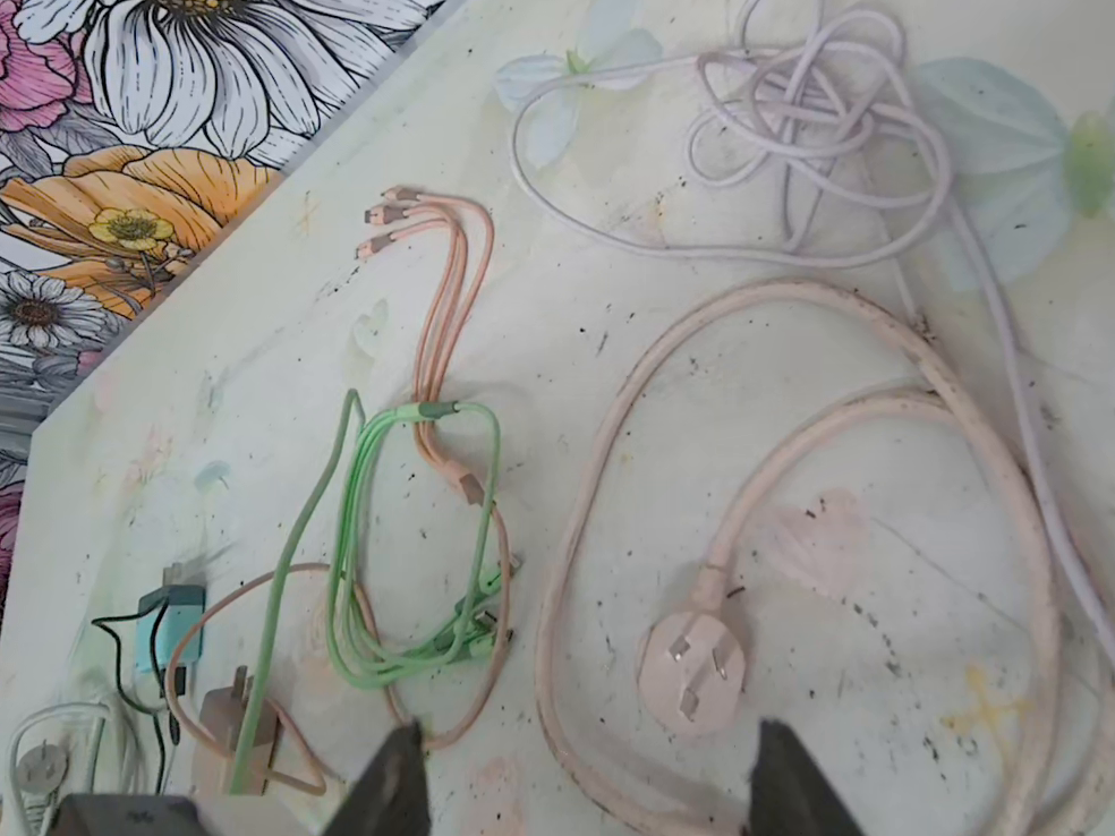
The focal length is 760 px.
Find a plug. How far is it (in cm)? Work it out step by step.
Pixel: (694, 662)
Opposite edges: (641, 657), (740, 687)
Size in pixels = sqrt((740 - 641)^2 + (687 - 657)^2) = 103 px
Actual size ≈ 3.3 cm
Depth = focal length * actual size / size in pixels = 760 * 3.3 / 103 = 24.3 cm
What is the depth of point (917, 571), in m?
0.23
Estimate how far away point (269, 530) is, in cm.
47.7
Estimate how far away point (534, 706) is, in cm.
31.5
